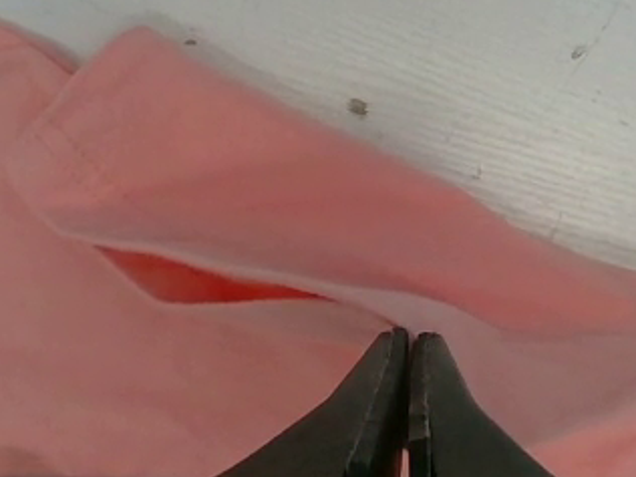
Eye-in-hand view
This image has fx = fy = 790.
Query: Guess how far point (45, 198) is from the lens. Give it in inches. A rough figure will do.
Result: 10 in.
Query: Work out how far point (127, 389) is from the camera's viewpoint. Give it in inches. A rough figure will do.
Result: 10 in.
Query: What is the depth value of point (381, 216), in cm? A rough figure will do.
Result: 24 cm.
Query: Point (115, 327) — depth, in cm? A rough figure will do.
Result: 26 cm.
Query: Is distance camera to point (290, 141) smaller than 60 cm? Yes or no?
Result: Yes.
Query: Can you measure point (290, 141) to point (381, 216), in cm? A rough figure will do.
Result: 4 cm.
